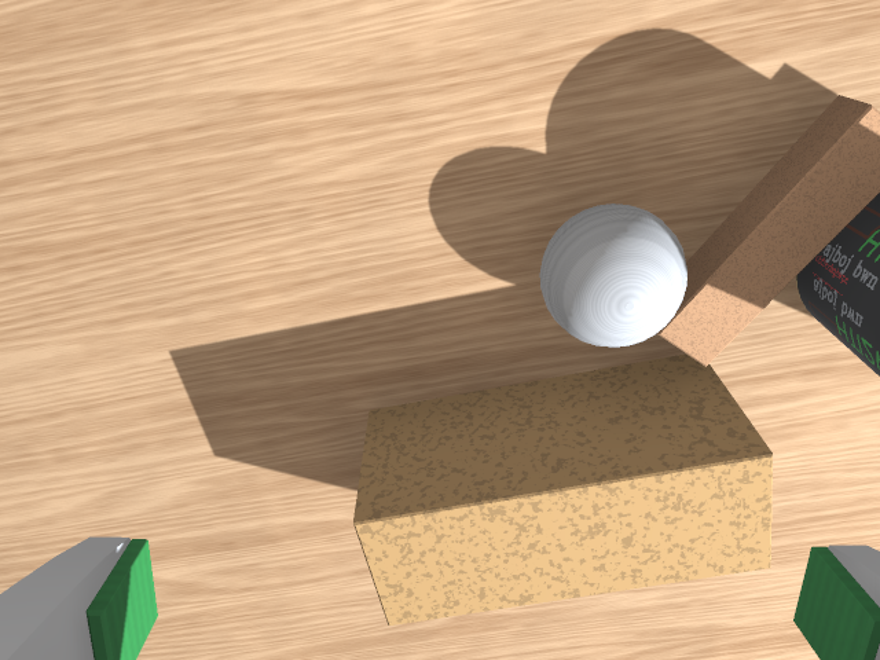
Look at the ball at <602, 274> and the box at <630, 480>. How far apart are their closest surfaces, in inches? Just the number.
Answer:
1.2
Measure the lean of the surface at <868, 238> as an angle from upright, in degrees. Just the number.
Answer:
0
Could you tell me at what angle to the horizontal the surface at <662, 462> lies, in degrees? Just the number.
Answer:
90
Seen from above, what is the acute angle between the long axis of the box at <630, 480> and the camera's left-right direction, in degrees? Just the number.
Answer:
12
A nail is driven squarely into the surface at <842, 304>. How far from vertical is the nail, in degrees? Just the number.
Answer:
90
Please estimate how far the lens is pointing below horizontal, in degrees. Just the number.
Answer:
63
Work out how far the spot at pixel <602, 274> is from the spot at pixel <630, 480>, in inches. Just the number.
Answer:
3.1
